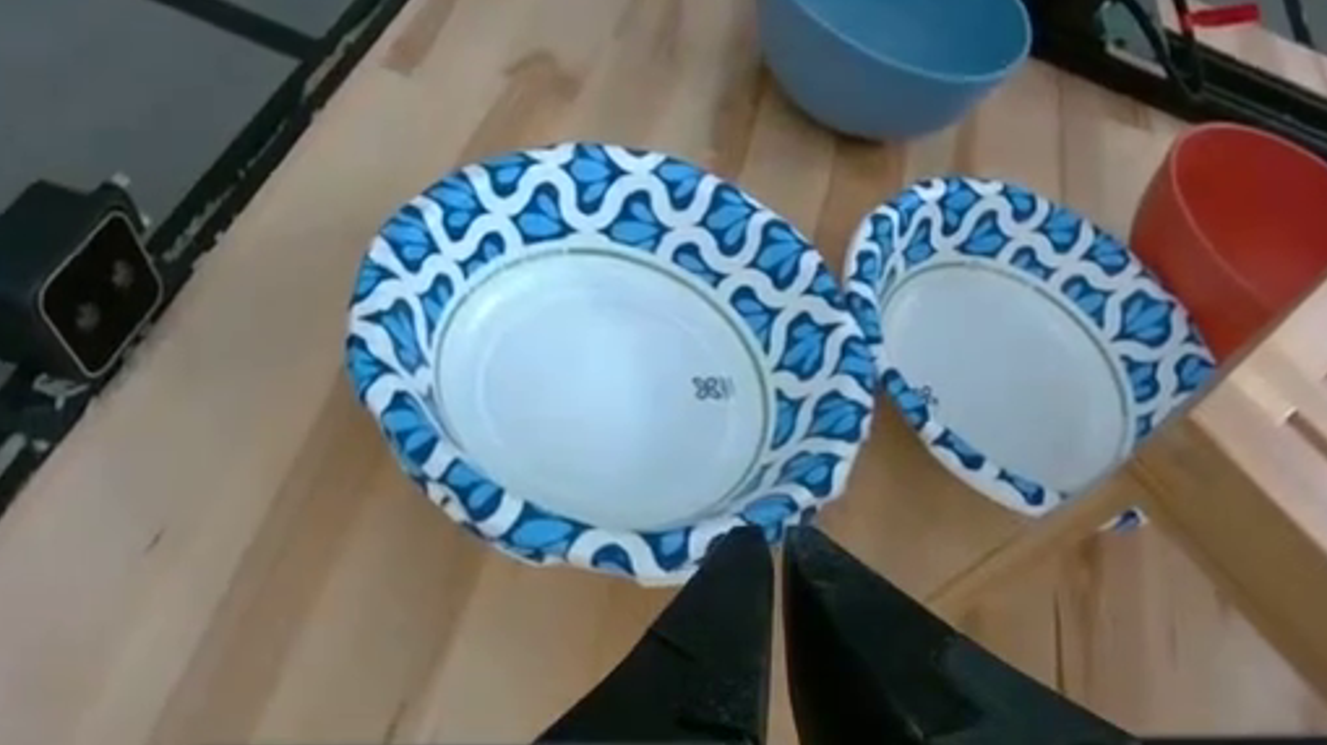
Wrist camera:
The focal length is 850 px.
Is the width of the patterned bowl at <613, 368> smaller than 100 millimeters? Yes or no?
No.
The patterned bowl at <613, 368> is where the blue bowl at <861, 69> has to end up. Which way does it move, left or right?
left
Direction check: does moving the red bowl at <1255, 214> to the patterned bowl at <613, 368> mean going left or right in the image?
left
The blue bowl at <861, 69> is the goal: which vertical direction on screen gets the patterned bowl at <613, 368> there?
up
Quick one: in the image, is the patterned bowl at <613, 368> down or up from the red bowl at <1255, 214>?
down
